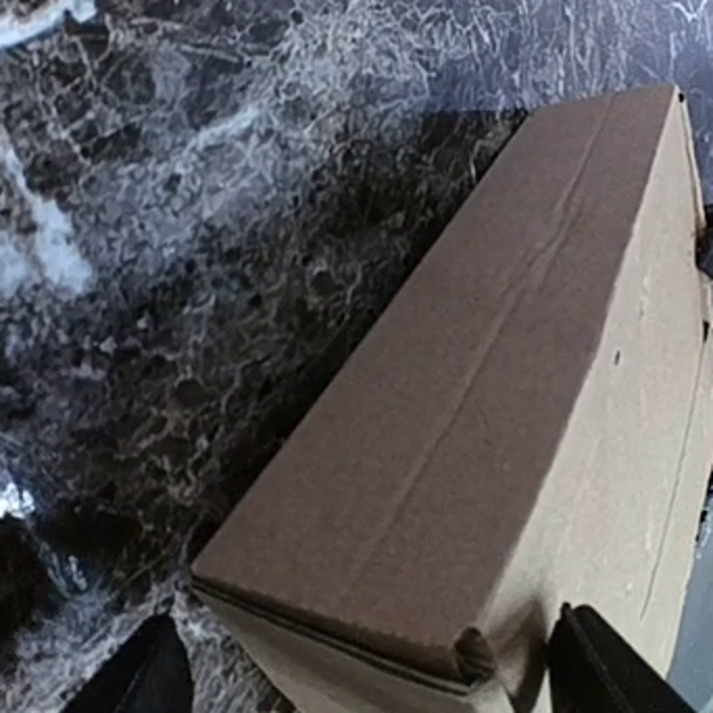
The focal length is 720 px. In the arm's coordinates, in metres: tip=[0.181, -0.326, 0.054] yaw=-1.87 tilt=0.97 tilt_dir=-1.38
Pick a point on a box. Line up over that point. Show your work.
Box: at (501, 463)
Where the gripper would land: (372, 648)
Offset right in the picture ≈ 0.016 m
Offset up in the picture ≈ 0.026 m
Picture right, in the arm's axes = (cos(yaw), sin(yaw)) = (cos(-1.87), sin(-1.87)) = (-0.295, -0.956)
Picture up, in the arm's axes = (-sin(yaw), cos(yaw)) = (0.956, -0.295)
Move = offset right · picture right + offset up · picture up = 0.016 · (-0.295, -0.956) + 0.026 · (0.956, -0.295) = (0.020, -0.023) m
Goal = tip + move = (0.181, -0.326) + (0.020, -0.023) = (0.201, -0.349) m
Distance to move = √(0.020² + (-0.023)²) = 0.030 m
Lined up already (within 0.02 m)? 0.030 ≥ 0.02, so no
